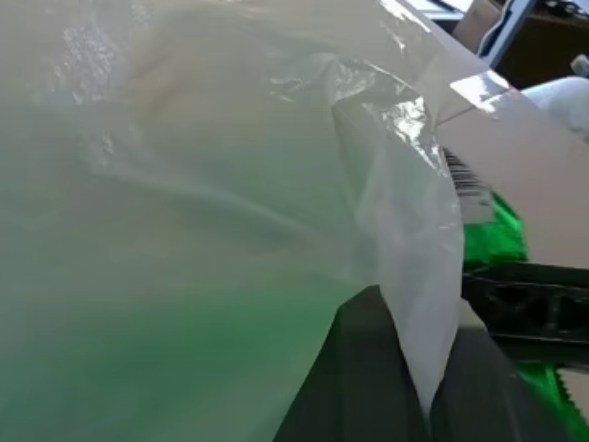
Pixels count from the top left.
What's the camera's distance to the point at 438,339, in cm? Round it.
7 cm.
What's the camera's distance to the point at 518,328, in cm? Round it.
14 cm.
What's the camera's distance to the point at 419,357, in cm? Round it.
7 cm.
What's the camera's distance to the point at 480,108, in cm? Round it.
62 cm.
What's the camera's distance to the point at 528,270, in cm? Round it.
14 cm.
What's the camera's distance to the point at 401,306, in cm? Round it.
8 cm.
